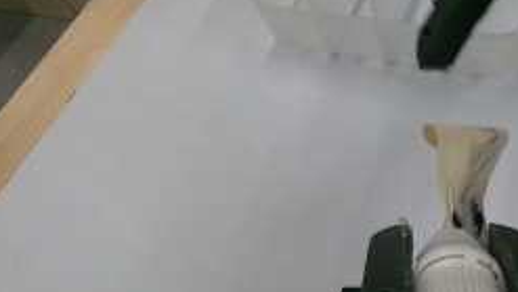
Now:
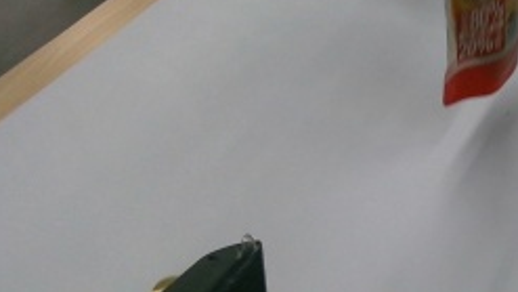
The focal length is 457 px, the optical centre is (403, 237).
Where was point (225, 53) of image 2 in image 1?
[153, 156]
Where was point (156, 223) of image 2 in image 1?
out of view
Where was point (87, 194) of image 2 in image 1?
out of view
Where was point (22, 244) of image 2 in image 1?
out of view
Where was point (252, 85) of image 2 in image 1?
[189, 188]
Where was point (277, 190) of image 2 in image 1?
out of view
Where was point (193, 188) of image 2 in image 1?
out of view
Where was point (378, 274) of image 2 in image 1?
out of view
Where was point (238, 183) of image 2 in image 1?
out of view
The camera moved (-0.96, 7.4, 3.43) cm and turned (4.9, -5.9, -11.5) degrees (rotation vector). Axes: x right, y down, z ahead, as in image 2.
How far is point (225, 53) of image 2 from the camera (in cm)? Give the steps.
In image 1: (153, 156)
Lens distortion: small
Corrected for the turn = (153, 156) rotated by (-4.9, 5.9, 11.5) degrees = (230, 158)
Disparity in y = 158 - 53 = 105 px
Pixels from centre = 158 - 237 = -79 px
Depth = (focal length * move down - pixels from centre * move ahead) / disparity = (457 * 7.4 - (-79) * 3.43) / 105 = (3381.8 - (-270.97)) / 105 = 3652.77 / 105 = 34.8 cm
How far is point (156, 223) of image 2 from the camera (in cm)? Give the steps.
In image 1: out of view, so can't triangulate
Depth ≈ 27.1 cm
